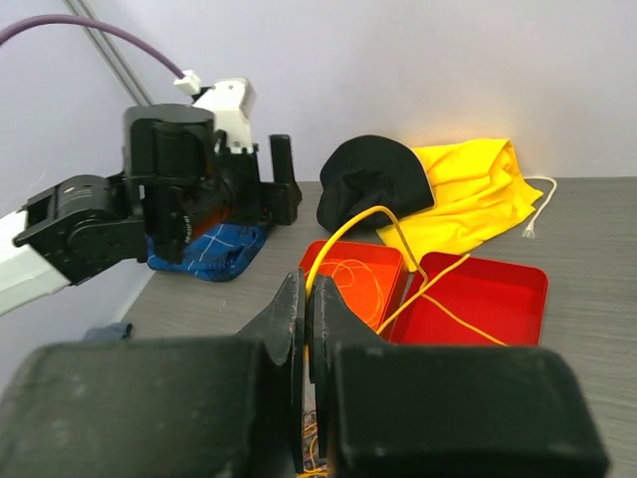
| the spot at pixel x=475, y=149 depth from viewpoint | 68.6 cm |
| depth at the spot at pixel x=310, y=33 | 67.9 cm |
| depth reading for the spot at pixel x=366, y=130 | 79.5 cm |
| line length the spot at pixel x=310, y=33 to the spot at pixel x=308, y=21 | 2.0 cm |
| distance camera to the spot at pixel x=144, y=294 | 87.9 cm |
| farthest of the spot at pixel x=308, y=21 and the spot at pixel x=305, y=189 | The spot at pixel x=305, y=189 |
